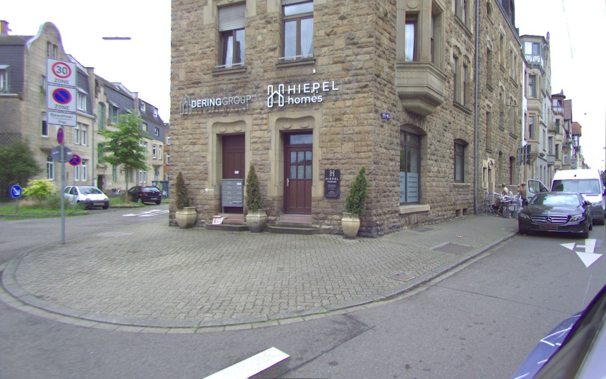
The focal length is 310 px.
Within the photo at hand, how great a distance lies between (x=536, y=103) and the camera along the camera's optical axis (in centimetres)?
2744

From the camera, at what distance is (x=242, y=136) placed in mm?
10585

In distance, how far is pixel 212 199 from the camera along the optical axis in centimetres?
1037

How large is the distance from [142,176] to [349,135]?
143ft

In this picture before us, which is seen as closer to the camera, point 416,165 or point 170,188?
point 170,188

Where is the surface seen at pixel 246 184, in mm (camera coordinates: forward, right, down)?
(9336, -1566, -48)

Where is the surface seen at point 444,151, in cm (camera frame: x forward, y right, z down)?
(1272, 593, -133)

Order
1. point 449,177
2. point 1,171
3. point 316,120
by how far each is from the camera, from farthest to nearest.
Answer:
1. point 1,171
2. point 449,177
3. point 316,120

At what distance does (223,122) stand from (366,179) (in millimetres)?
4958

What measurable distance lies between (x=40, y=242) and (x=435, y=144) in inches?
520

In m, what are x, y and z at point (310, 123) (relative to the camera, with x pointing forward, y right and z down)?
(9.40, 0.33, -1.80)

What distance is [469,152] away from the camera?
15.3 m

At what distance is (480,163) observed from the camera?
15845 millimetres

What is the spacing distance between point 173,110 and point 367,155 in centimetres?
686

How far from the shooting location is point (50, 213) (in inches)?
601

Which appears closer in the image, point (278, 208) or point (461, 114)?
point (278, 208)

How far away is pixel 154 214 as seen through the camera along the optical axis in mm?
17503

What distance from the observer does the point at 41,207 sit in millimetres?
16759

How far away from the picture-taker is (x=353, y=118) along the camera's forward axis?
29.2 ft

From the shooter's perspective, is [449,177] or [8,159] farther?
[8,159]

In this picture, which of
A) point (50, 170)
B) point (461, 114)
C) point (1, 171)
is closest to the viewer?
point (461, 114)

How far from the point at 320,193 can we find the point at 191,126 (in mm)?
4989

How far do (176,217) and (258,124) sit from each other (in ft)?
12.9
